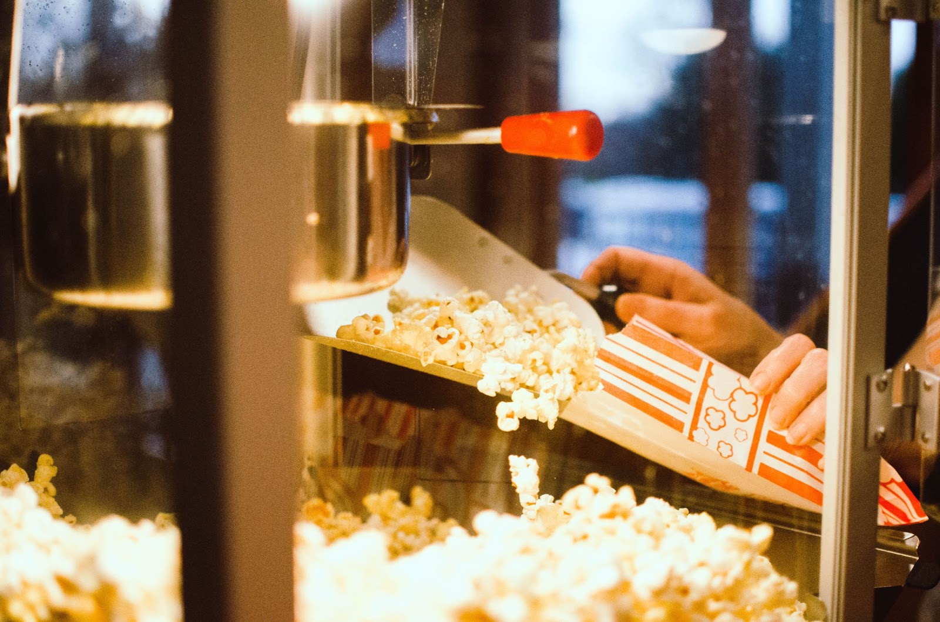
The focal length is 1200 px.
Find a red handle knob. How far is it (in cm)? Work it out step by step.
Location: (554, 134)
Opposite edges: (501, 133), (603, 135)
Apparent size = sqrt((603 - 501)**2 + (135 - 133)**2) = 102 px
Actual size ~ 8.0 cm
Distance from the camera = focal length * actual size / apparent size = 1200 * 8.0 / 102 = 94.1 cm
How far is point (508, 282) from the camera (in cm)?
118.5
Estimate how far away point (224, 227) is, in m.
0.722
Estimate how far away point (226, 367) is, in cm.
72.3
